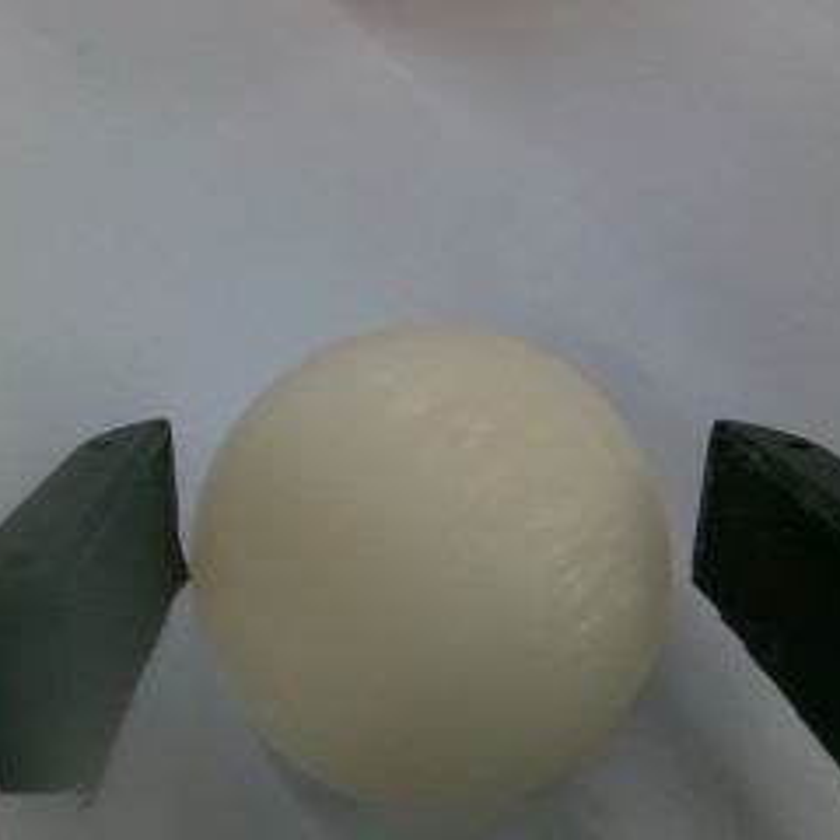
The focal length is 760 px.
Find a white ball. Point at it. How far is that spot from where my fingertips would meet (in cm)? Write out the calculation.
Where the fingertips would meet: at (429, 463), depth ≈ 11.2 cm
White ball: at (428, 565), depth ≈ 8.1 cm
Ahead = object depth − fingertip depth = 8.1 − 11.2 = -3.1 cm
Right of the fingertips ≈ -0.3 cm
Down from the fingertips ≈ 0.9 cm
Straight-line distance = √(ahead² + right² + down²) = √((-3.1)² + (-0.3)² + 0.9²) = 3.2 cm
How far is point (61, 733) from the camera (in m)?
0.068
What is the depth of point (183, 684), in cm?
13.2
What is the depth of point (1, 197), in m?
0.161
